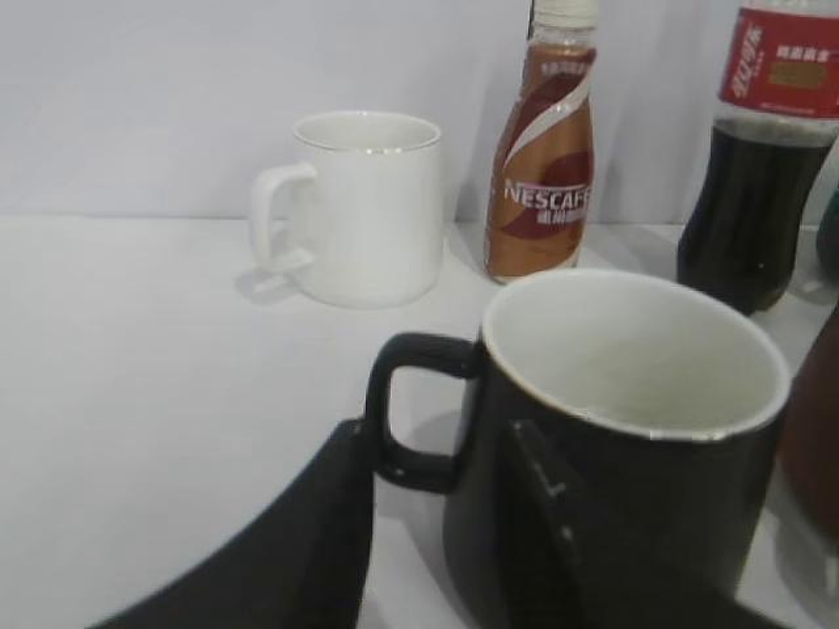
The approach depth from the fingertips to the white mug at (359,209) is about 22 centimeters.
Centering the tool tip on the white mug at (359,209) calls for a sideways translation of 3 centimeters left.
